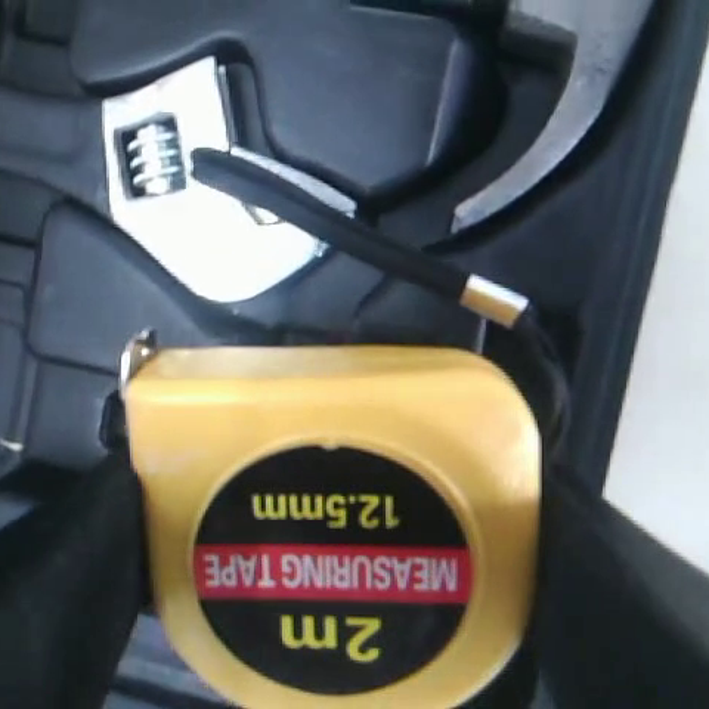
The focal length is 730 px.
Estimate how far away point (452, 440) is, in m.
0.100
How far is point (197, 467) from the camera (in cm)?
10.4
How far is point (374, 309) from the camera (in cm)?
15.3
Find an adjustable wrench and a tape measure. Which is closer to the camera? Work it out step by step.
Adjustable wrench: pixel (114, 154), depth ≈ 16.1 cm
Tape measure: pixel (344, 494), depth ≈ 10.1 cm
Comparison: 10.1 < 16.1
Closer to the camera: tape measure
